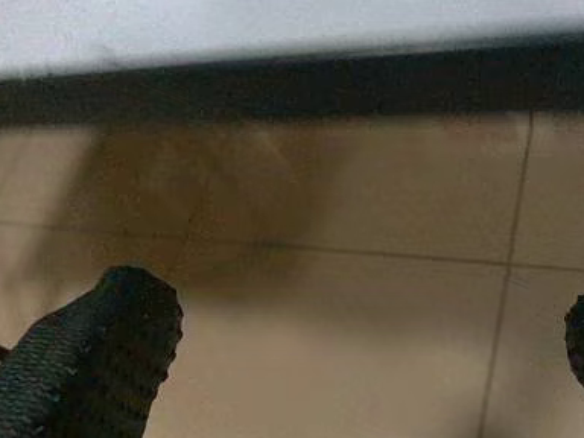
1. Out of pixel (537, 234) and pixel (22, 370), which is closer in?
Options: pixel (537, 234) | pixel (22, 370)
pixel (22, 370)
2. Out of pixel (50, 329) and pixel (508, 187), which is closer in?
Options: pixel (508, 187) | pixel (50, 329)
pixel (50, 329)
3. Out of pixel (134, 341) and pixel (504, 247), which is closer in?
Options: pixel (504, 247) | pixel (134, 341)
pixel (134, 341)
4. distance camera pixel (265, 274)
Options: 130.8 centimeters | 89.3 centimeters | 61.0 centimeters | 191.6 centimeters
89.3 centimeters
